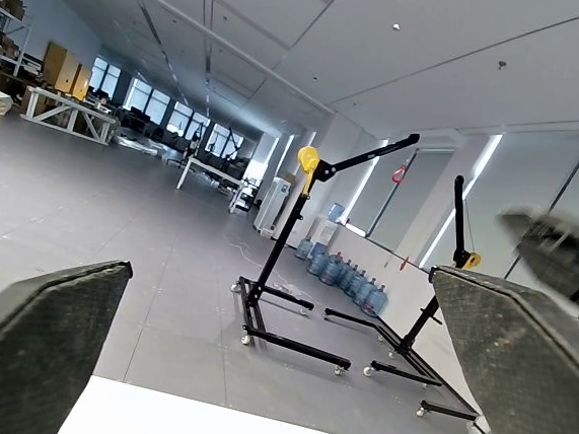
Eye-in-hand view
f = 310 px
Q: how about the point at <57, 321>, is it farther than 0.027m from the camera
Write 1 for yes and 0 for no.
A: 1
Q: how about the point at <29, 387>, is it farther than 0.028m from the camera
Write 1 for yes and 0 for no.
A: 1
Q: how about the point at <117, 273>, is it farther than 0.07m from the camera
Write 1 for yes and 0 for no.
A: 1
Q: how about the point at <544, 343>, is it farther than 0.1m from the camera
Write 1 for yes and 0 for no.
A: 0
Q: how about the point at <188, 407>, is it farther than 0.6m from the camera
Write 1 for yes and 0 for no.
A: 0
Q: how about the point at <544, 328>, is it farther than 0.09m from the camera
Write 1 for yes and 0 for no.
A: 0
